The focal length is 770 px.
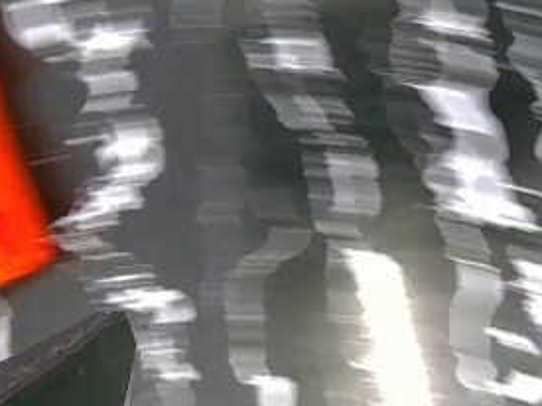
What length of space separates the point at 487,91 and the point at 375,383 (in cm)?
13.4

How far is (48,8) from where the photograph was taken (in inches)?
14.63

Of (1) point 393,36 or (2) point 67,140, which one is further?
(2) point 67,140

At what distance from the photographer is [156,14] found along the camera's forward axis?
0.353 meters

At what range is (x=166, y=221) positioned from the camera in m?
0.359

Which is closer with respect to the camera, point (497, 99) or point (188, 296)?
point (497, 99)

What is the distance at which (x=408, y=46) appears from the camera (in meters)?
0.316

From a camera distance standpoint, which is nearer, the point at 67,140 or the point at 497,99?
the point at 497,99

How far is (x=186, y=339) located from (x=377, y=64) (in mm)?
153

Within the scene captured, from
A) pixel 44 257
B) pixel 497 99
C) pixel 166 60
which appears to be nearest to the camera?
pixel 497 99

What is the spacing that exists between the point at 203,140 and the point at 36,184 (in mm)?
89

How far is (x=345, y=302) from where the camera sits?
0.333 metres

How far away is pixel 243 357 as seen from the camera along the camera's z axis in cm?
35.1

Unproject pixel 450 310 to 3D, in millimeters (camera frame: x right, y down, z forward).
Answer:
(76, 45, 318)

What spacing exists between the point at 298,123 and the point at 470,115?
0.073 meters

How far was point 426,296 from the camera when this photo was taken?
321 millimetres

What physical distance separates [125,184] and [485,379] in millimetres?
185

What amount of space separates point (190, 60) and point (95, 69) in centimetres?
4.7

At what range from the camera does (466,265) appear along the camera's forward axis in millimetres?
314

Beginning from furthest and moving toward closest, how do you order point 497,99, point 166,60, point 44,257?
point 44,257 → point 166,60 → point 497,99

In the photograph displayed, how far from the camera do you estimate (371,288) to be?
32.9 cm

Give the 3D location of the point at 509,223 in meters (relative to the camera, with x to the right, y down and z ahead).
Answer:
(0.098, 0.008, 0.307)

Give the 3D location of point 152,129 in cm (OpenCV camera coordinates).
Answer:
(-5.2, -3.3, 35.8)
